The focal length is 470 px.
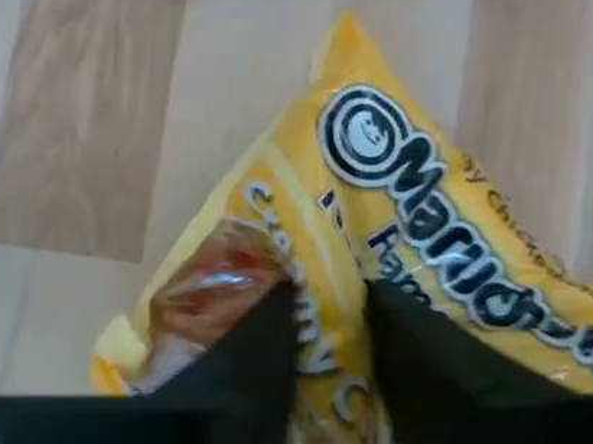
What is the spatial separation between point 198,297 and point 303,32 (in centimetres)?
7.8

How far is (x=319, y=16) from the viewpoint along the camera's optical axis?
12.7cm

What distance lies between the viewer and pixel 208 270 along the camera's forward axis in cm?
9.8

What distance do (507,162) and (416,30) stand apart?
0.045 m

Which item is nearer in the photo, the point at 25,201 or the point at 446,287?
the point at 446,287

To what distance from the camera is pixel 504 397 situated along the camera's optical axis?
2.24 inches

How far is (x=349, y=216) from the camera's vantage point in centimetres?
9.8

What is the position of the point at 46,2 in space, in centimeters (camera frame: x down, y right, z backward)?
(-5.8, -6.6, -12.2)

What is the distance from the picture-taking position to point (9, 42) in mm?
121

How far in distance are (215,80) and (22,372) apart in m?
0.092

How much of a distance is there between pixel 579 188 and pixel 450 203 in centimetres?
5.8

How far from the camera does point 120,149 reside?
123 mm

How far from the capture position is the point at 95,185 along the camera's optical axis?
12.2cm

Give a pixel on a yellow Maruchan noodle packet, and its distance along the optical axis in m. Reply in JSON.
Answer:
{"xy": [455, 293], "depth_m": 0.097}

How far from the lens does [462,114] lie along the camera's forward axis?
13.0 centimetres

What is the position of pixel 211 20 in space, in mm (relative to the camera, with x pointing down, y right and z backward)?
(-55, -23, -125)

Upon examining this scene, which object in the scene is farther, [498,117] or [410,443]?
[498,117]

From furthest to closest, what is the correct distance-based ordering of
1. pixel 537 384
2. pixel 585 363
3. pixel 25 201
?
pixel 25 201 → pixel 585 363 → pixel 537 384
